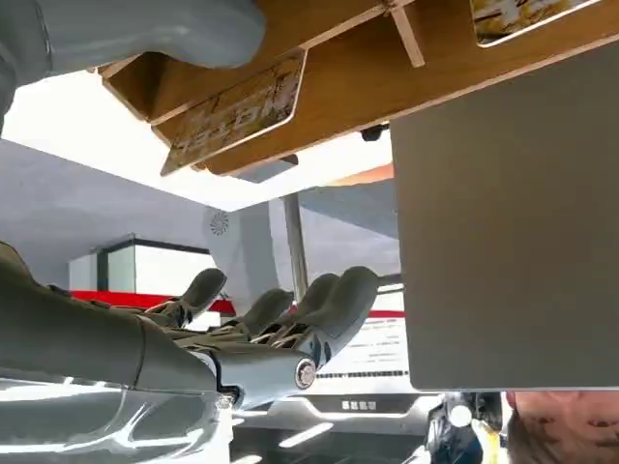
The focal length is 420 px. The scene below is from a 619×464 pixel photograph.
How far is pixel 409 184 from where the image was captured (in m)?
0.297

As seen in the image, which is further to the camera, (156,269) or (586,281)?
(156,269)

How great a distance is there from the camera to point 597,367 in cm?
20.6

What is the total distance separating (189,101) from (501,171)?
0.198 m

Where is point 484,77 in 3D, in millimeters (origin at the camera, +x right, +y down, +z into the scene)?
(53, -47, 131)

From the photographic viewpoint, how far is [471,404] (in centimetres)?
178.1

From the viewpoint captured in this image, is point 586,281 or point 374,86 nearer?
point 374,86

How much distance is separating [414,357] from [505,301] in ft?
0.193

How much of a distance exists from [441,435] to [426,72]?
489.1cm

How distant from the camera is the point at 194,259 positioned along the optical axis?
3510 millimetres

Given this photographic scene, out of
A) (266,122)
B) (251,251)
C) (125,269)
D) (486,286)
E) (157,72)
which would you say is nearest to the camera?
(266,122)

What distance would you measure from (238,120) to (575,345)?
19.5cm

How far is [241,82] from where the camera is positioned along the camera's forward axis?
14.9cm

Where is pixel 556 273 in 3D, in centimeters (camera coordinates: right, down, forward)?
(13.0, 2.2, 23.1)

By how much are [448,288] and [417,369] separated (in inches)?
2.00

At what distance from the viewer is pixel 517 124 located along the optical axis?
0.274 m

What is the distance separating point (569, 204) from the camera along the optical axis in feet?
0.791

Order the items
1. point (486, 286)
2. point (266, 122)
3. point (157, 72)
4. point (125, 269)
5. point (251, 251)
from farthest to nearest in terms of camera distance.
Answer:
point (125, 269), point (251, 251), point (486, 286), point (157, 72), point (266, 122)

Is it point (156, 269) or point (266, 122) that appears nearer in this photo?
point (266, 122)

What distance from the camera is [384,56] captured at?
0.494ft

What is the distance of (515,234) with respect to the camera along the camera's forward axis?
249 mm

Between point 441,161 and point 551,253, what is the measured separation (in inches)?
3.60

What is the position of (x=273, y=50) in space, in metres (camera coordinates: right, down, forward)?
(-0.012, -0.061, 0.140)
